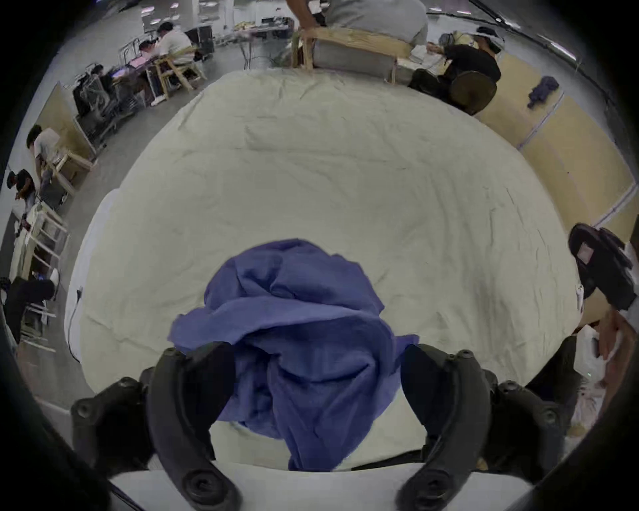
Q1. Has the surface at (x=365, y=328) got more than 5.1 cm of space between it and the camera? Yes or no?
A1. Yes.

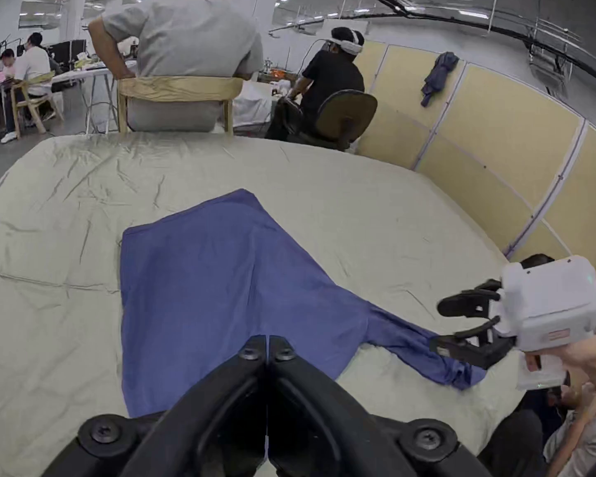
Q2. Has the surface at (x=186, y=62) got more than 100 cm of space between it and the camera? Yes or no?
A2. No.

